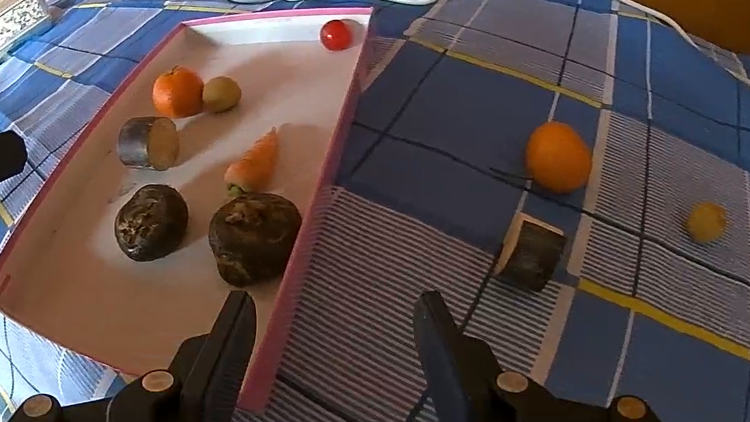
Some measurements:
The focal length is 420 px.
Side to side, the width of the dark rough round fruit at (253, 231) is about 4.4 centimetres.
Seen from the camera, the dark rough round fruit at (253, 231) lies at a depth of 18.8 centimetres.
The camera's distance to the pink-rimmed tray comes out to 21.7 centimetres.
